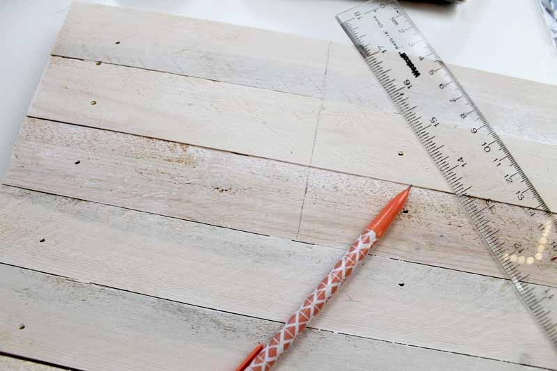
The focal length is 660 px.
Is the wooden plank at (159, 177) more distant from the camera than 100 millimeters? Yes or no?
yes

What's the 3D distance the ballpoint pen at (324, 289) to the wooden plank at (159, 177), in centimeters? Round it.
9 centimeters

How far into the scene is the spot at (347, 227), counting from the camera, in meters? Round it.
0.31 meters

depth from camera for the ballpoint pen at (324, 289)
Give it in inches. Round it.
12 inches

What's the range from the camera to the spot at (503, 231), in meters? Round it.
0.31 meters

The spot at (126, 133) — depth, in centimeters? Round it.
32 centimeters

